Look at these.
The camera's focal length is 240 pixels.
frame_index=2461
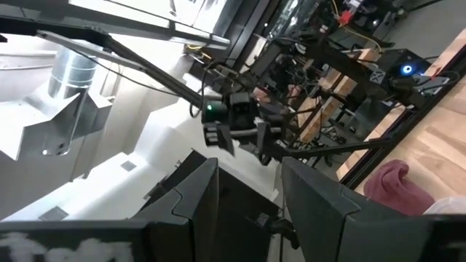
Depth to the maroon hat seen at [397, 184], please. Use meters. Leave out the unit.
0.50
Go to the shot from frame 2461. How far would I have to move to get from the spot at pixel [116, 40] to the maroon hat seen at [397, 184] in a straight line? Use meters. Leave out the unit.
0.94
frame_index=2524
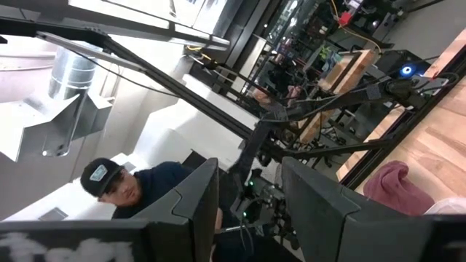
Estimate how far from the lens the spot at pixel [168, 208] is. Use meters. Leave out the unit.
0.06
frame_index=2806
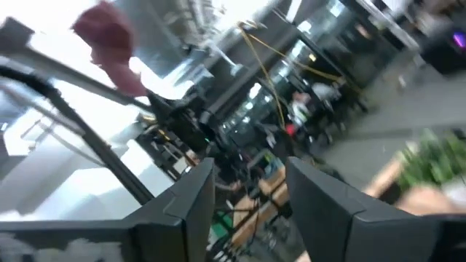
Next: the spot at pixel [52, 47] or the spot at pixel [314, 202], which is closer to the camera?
spot at pixel [314, 202]
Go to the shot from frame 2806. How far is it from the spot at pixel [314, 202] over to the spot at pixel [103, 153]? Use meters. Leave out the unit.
0.77
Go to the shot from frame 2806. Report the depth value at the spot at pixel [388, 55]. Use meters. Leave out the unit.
4.37
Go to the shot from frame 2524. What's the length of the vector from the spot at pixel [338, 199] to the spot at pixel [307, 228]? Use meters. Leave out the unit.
0.02
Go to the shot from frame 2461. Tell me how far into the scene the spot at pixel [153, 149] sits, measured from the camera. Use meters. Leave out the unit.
4.57
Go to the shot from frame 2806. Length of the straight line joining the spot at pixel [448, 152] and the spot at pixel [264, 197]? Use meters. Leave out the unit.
1.41
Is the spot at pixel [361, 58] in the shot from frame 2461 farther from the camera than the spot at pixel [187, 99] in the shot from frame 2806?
Yes.
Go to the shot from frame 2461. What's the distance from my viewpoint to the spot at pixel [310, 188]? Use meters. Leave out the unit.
0.08
